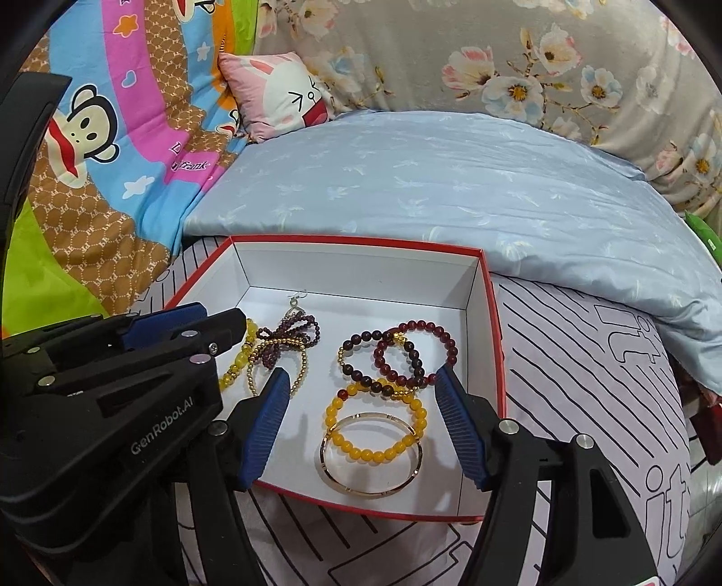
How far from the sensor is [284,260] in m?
0.250

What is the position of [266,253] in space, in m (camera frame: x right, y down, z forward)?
(-0.089, -0.047, 0.248)

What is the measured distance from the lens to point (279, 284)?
0.894ft

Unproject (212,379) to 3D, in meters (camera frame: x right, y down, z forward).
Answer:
(-0.044, 0.022, 0.072)

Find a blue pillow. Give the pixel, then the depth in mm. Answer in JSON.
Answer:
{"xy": [429, 193], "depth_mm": 343}

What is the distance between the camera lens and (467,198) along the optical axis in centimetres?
33.3

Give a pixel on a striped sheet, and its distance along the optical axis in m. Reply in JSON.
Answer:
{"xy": [586, 360], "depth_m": 0.184}

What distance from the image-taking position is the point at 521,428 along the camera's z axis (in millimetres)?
70

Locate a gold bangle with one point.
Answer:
[372, 455]

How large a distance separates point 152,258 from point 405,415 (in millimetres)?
402

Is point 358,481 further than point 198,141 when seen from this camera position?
No

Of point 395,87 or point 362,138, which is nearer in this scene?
point 362,138

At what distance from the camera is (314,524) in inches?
4.96

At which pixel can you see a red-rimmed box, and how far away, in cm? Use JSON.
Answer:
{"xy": [494, 325], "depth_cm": 14.9}

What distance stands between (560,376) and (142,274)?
1.703 feet

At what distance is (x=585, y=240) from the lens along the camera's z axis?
26.4 cm

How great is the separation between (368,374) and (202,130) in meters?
0.708

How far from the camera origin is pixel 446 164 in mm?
434

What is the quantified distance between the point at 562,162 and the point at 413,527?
0.780m

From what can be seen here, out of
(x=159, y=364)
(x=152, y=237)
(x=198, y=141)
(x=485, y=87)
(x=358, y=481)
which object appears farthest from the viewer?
(x=485, y=87)

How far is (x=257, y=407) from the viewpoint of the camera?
0.087 meters

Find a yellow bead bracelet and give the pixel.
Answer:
(374, 428)
